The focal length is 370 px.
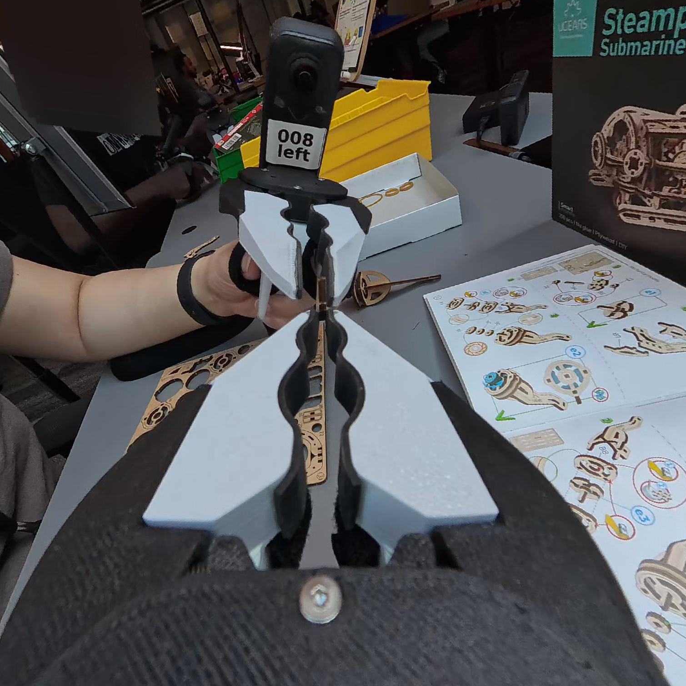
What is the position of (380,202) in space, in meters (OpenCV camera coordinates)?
(0.052, -0.198, 0.520)

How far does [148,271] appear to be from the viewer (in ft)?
1.225

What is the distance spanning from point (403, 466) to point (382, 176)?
538 mm

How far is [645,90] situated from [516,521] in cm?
27.9

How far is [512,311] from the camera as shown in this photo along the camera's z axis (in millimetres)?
274

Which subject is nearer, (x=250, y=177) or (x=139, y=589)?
(x=139, y=589)

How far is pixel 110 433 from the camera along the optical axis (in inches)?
13.30

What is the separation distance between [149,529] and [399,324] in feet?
0.902

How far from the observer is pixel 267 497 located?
0.221 ft

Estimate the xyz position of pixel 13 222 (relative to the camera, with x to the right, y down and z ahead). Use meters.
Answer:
(-0.956, -0.349, 1.018)

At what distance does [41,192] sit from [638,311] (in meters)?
0.928

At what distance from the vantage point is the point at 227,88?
3.824 meters

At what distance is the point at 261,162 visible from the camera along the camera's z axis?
0.851 feet

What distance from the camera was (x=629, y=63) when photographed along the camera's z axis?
22.4 centimetres

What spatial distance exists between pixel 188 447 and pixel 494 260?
0.330 metres

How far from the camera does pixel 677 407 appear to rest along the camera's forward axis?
19.5 centimetres

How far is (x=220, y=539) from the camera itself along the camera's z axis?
6.0cm

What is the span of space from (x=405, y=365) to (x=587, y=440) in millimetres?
150

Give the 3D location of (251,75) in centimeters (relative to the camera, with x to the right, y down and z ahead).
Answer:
(-103.5, -299.9, 406.7)
